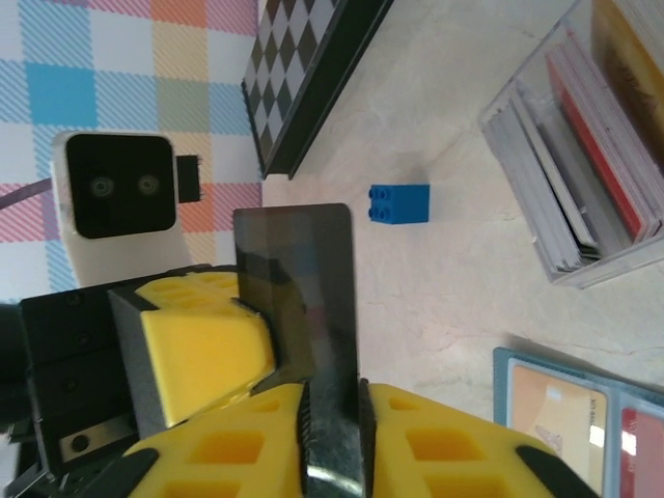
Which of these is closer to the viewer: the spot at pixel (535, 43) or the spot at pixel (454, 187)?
spot at pixel (535, 43)
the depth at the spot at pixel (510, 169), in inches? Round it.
8
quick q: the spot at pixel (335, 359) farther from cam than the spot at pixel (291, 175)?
no
